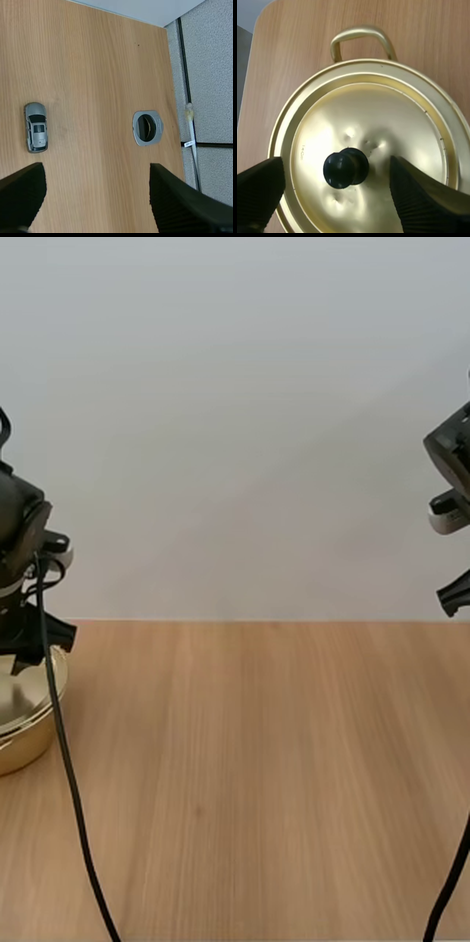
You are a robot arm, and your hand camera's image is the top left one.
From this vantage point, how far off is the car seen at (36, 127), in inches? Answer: 9.7 in
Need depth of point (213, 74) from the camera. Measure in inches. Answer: 14.2 in
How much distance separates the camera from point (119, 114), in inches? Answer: 13.6 in
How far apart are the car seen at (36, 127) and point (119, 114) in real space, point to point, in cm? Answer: 14.9 cm
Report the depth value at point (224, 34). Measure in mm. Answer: 336 mm
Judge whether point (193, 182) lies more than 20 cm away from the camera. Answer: Yes
